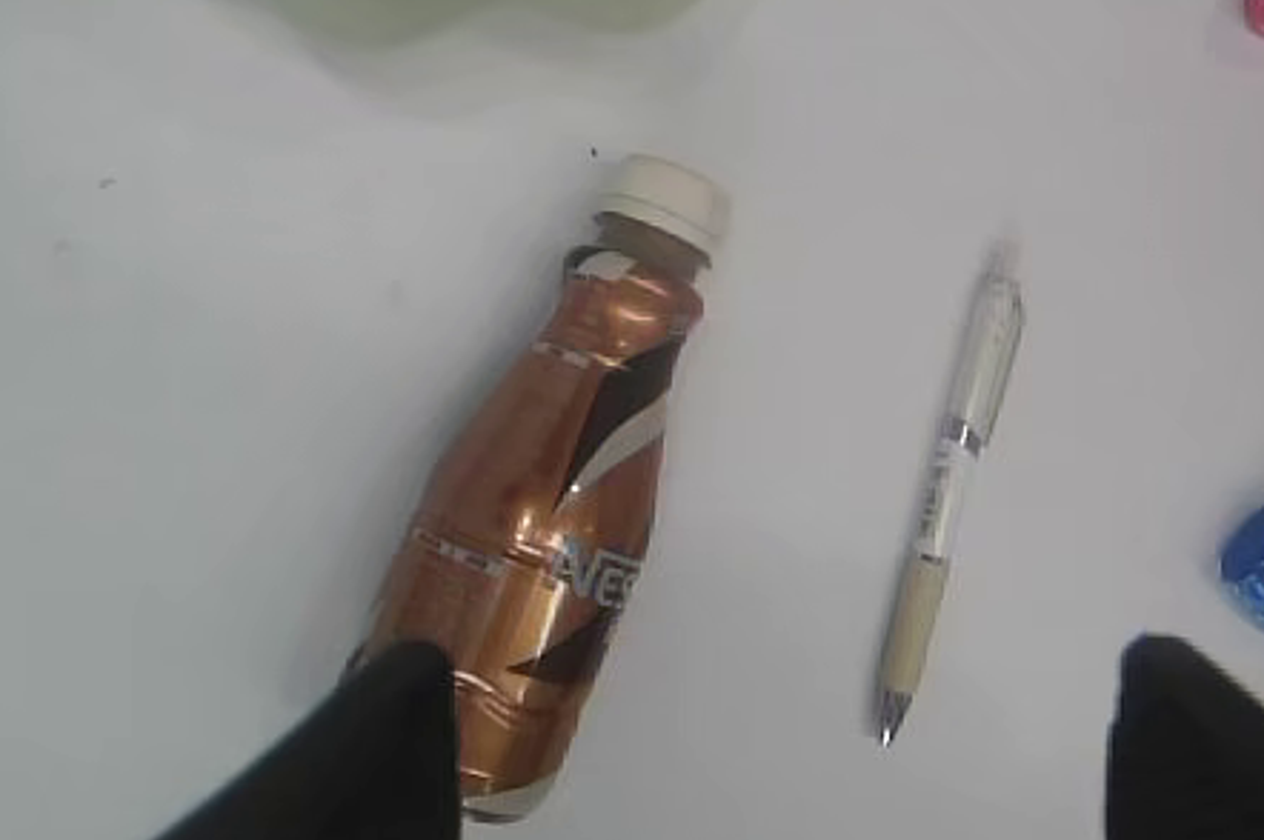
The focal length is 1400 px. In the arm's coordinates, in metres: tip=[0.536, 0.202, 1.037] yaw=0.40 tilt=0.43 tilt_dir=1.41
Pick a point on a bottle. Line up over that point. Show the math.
Bottle: at (519, 561)
Going straight down, the gripper lands at: (552, 500)
Gap right in the picture ≈ -0.008 m
Gap up in the picture ≈ -0.014 m
Picture right, in the arm's axes = (cos(yaw), sin(yaw)) = (cos(0.40), sin(0.40)) = (0.921, 0.389)
Picture up, in the arm's axes = (-sin(yaw), cos(yaw)) = (-0.389, 0.921)
Move = gap right * picture right + gap up * picture up = -0.008 * (0.921, 0.389) + (-0.014) * (-0.389, 0.921) = (-0.002, -0.016) m
New position = tip + move = (0.536, 0.202) + (-0.002, -0.016) = (0.534, 0.186) m
Length of the move = sqrt((-0.002)^2 + (-0.016)^2) = 0.016 m
Lined up before the move (within 0.02 m)? 0.016 < 0.02, so yes
